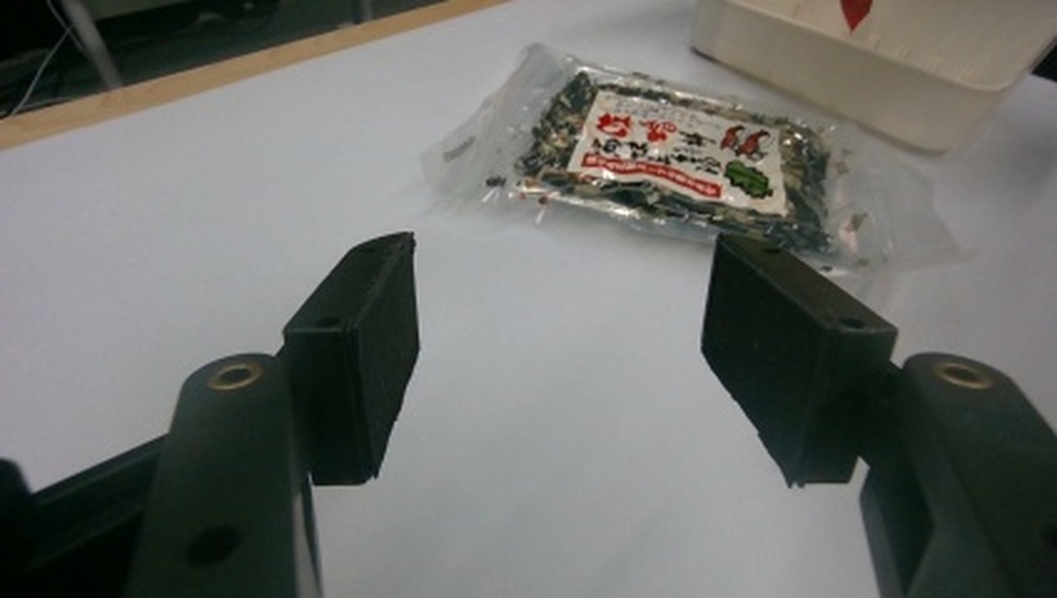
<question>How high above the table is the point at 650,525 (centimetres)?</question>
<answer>0.0 cm</answer>
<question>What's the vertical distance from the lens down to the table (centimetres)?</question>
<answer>18.8 cm</answer>
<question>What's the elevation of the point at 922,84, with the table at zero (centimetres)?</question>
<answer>4.4 cm</answer>
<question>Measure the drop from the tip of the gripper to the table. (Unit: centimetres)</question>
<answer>11.1 cm</answer>
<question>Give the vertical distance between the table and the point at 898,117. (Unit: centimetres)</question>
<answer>1.9 cm</answer>
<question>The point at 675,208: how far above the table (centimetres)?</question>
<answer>1.7 cm</answer>
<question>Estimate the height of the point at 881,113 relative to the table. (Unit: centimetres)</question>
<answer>1.8 cm</answer>
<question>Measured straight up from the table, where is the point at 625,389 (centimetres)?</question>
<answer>0.0 cm</answer>
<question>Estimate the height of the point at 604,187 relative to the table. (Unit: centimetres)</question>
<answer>1.6 cm</answer>
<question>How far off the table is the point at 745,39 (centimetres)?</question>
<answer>3.0 cm</answer>
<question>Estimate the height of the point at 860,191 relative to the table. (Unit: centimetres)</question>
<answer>1.5 cm</answer>
